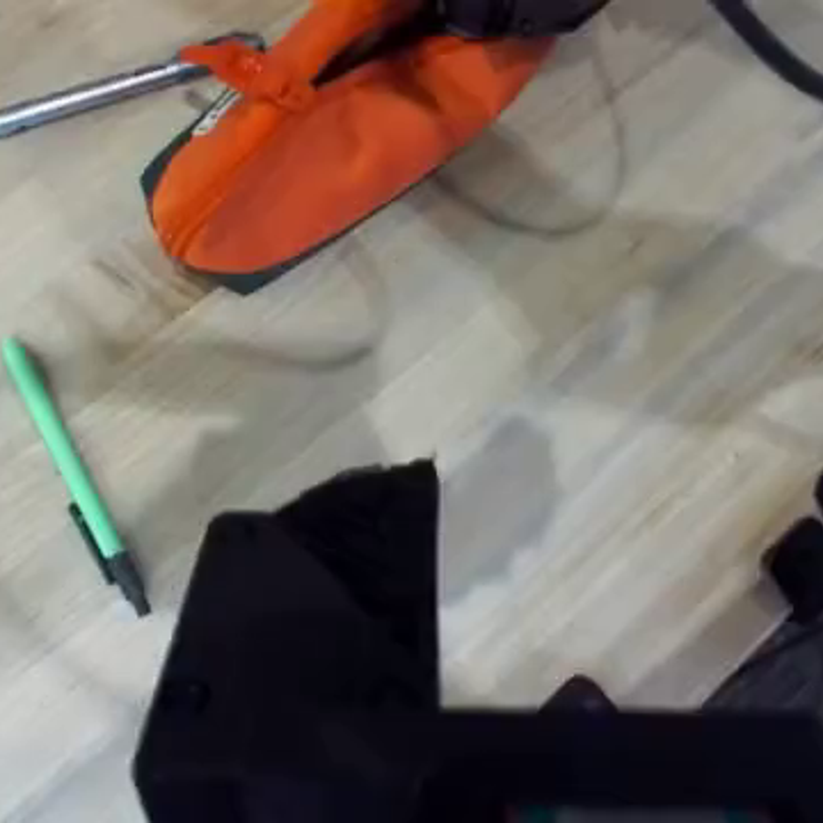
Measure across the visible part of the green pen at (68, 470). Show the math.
Real size ~ 14.4 cm
Opposite edges: (5, 342), (140, 614)
Apparent size = sqrt((140 - 5)**2 + (614 - 342)**2) = 304 px
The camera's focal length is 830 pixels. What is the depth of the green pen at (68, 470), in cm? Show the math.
Depth = focal length * real size / apparent size = 830 * 14.4 / 304 = 39.3 cm
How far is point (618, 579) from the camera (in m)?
0.483
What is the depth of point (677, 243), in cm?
49.4
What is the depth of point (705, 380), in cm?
50.0
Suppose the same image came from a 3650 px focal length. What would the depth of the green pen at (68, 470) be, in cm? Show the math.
Depth = focal length * real size / apparent size = 3650 * 14.4 / 304 = 172.9 cm
